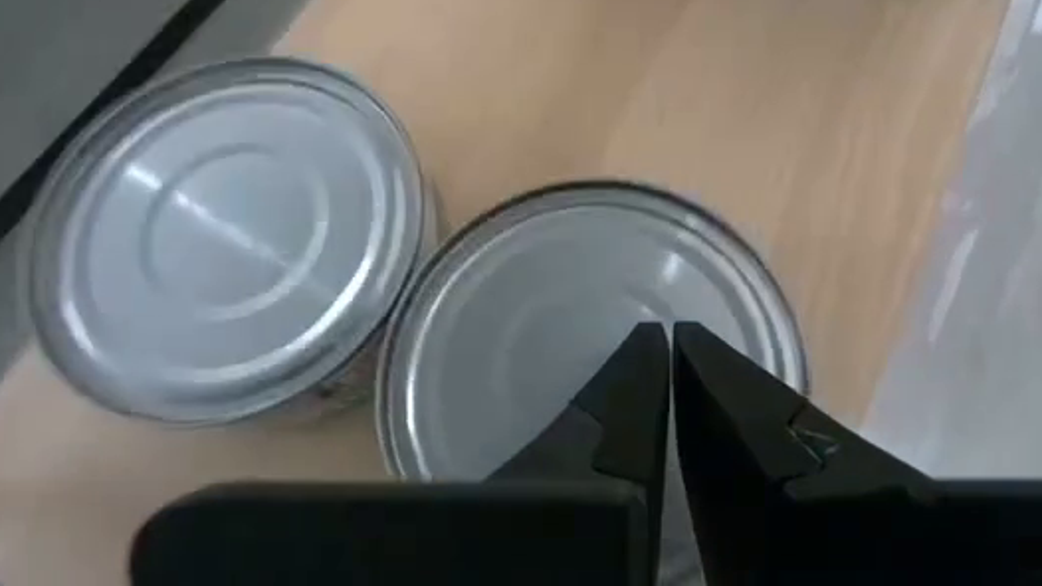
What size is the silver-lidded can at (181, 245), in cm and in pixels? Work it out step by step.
True size ~ 8.1 cm
Endpoints: (22, 259), (437, 223)
Apparent size = sqrt((437 - 22)**2 + (259 - 223)**2) = 417 px
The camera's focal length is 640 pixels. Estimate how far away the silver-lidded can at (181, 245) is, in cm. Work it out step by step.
Distance = focal length * true size / apparent size = 640 * 8.1 / 417 = 12.4 cm
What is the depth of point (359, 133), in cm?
13.7
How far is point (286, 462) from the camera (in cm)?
15.0
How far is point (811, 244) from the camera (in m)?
0.162
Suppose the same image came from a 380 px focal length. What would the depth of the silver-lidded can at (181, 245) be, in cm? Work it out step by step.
Distance = focal length * true size / apparent size = 380 * 8.1 / 417 = 7.4 cm
